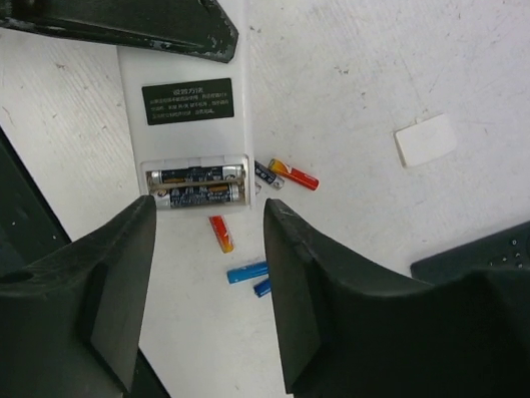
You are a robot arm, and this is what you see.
If you trim the photo inward from its left edge, which gets cut off first, the dark battery @ x=263, y=172 or the remote control? Answer: the dark battery
Which of the remote control or the dark battery @ x=263, y=172 would come nearer the other if slid leftward in the camera's view? Answer: the remote control
